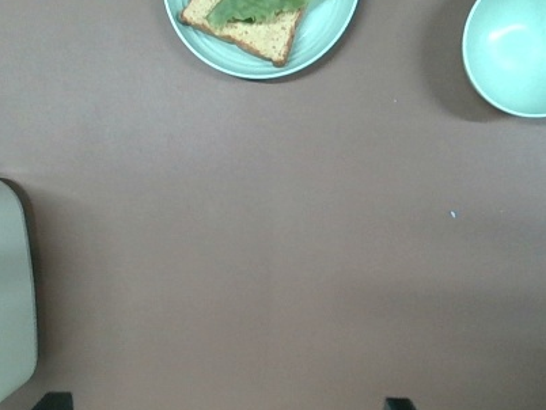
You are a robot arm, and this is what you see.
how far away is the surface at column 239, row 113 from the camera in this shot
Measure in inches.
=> approx. 22.1 in
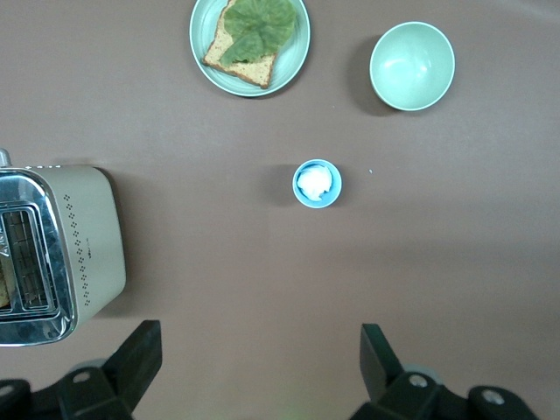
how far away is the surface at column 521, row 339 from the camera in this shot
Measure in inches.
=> approx. 26.2 in
